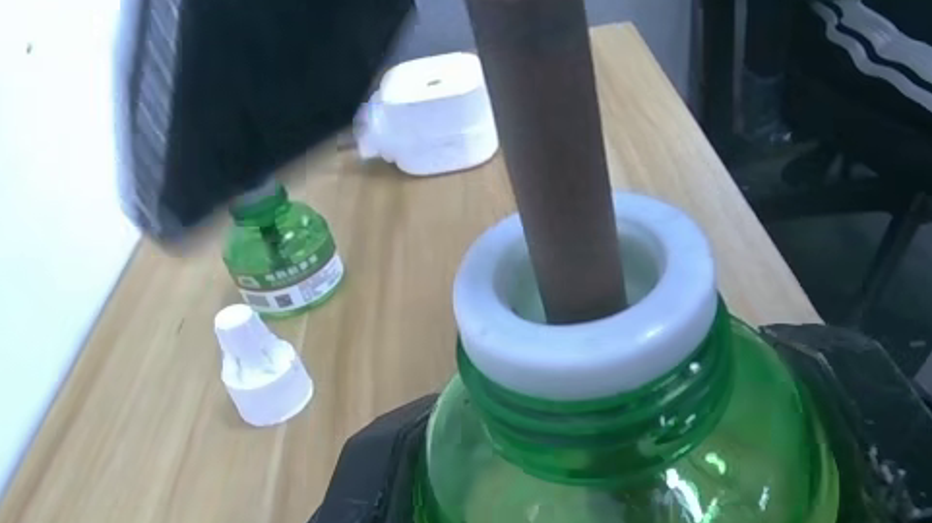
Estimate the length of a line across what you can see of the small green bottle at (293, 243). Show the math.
True size ~ 4.1 cm
Endpoints: (231, 273), (328, 227)
Apparent size = sqrt((328 - 231)**2 + (273 - 227)**2) = 107 px
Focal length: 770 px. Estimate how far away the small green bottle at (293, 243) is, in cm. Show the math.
Depth = focal length * true size / apparent size = 770 * 4.1 / 107 = 29.5 cm
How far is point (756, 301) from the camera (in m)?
0.27
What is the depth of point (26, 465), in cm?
25.3
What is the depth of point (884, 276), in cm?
90.7
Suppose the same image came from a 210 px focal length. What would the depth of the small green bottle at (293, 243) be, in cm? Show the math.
Depth = focal length * true size / apparent size = 210 * 4.1 / 107 = 8.0 cm
